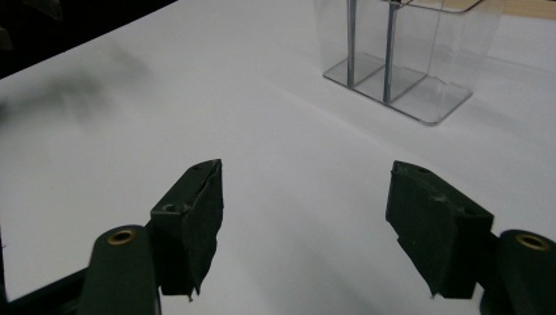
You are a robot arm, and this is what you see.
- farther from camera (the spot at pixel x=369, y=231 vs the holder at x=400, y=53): the holder at x=400, y=53
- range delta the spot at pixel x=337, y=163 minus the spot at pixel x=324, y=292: 59 millimetres
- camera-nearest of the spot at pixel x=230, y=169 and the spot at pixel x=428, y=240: the spot at pixel x=428, y=240
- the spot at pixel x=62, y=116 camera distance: 363 millimetres
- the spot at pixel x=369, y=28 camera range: 210 millimetres
